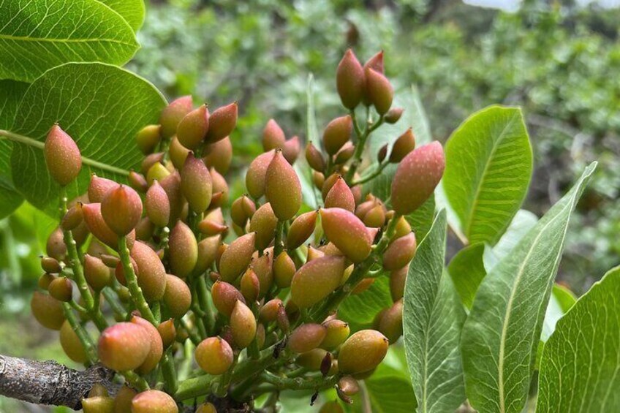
1. What is the distance between the camera and the unripe pistachio at pixel (417, 177)?
25.3 cm
2. Find the depth of the green leaf at pixel (87, 121).
30.1 cm
3. Next, the distance between the pistachio cluster at pixel (233, 254) and the unripe pistachio at pixel (417, 177).
5.3 cm
4. How far apart are pixel (181, 257) and the large green leaf at pixel (433, 327) in real space, point to point?
7.3 cm
5. the camera and pixel (34, 104) less than 17 cm apart? Answer yes or no.
No
